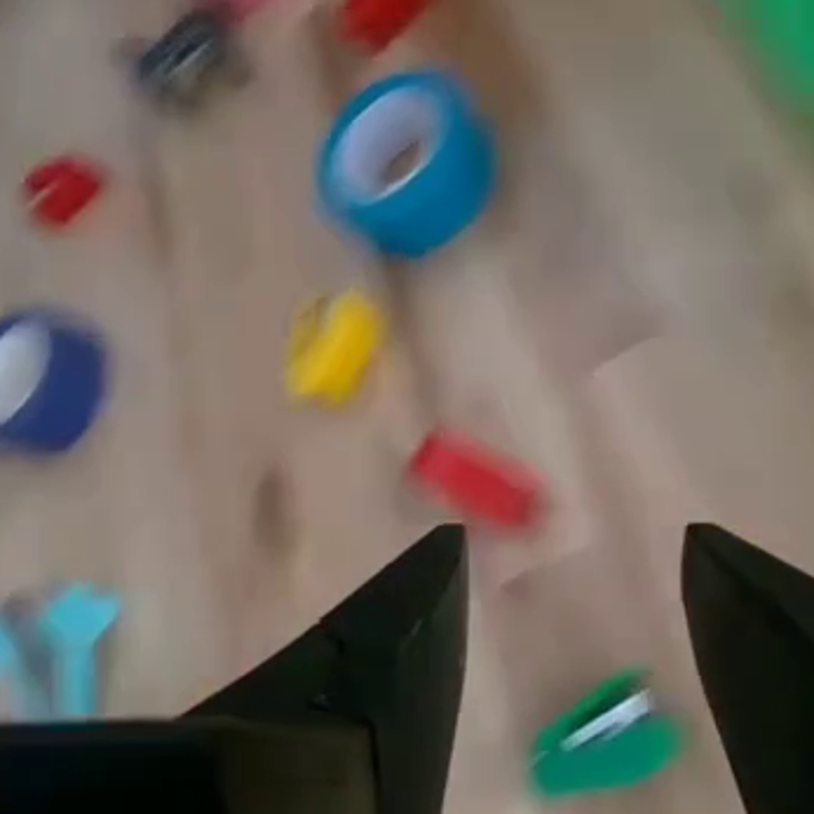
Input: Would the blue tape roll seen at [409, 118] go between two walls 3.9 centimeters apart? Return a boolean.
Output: false
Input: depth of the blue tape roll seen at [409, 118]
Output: 27.5 centimeters
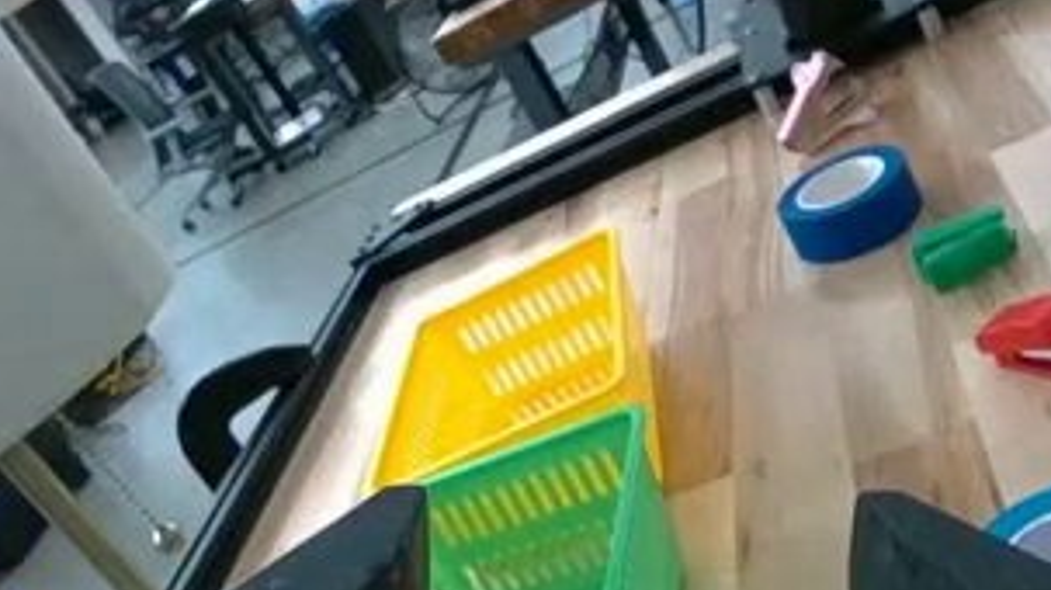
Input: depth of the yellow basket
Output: 54.8 centimeters
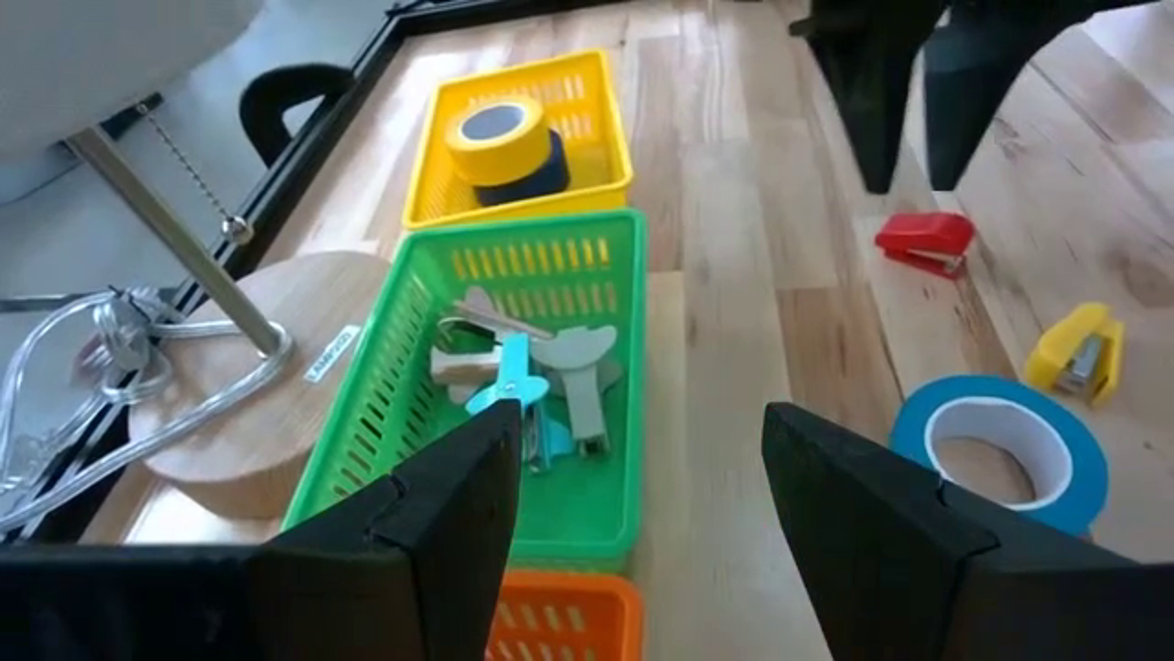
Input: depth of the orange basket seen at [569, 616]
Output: 16.9 centimeters
